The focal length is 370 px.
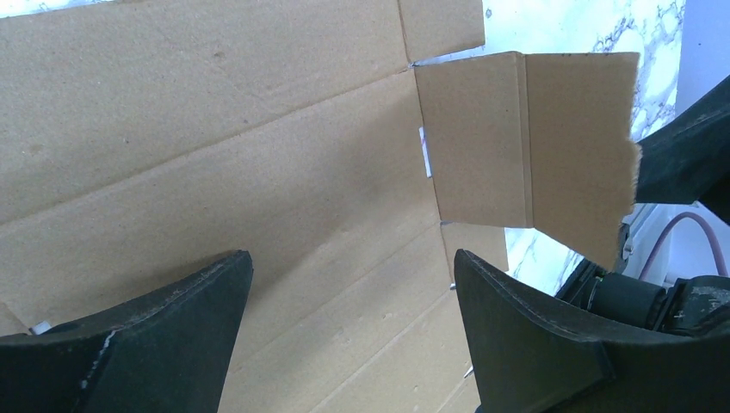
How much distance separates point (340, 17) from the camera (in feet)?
0.51

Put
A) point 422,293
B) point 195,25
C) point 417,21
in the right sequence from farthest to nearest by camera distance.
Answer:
point 422,293
point 417,21
point 195,25

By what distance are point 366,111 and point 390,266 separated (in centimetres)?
8.6

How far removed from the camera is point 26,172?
0.10 meters

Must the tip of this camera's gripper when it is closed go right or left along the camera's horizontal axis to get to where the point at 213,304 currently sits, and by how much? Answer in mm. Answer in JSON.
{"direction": "left", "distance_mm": 40}

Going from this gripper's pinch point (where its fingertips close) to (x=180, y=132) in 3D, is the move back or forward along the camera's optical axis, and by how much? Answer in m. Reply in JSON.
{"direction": "back", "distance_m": 0.021}

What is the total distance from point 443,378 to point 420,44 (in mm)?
224

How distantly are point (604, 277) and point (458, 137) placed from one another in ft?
1.03

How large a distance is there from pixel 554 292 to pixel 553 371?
1.100ft

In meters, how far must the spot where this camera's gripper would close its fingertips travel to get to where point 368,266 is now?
0.05

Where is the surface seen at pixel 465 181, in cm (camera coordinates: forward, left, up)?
(20.0, -5.2, 1.5)

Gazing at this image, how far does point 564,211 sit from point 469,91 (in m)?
0.07

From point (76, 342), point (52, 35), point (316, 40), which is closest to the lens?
point (76, 342)

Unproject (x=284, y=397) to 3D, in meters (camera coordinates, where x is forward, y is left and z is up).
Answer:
(0.182, 0.041, -0.091)

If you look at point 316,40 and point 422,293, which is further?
point 422,293

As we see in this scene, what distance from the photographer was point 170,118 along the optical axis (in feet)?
0.41

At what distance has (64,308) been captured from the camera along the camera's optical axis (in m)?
0.12

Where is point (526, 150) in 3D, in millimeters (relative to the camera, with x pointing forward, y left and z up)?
(165, -70, 27)

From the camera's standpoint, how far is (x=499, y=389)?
3.93 inches

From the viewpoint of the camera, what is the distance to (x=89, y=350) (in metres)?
0.06

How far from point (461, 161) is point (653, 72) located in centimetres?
36.7

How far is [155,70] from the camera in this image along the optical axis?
4.70 inches

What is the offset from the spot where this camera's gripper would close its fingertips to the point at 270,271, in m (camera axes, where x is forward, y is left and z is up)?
(0.013, 0.035, -0.008)

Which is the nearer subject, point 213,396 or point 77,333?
point 77,333

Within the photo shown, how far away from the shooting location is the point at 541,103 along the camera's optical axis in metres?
0.15

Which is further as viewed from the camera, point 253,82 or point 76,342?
point 253,82

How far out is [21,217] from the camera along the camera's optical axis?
107 mm
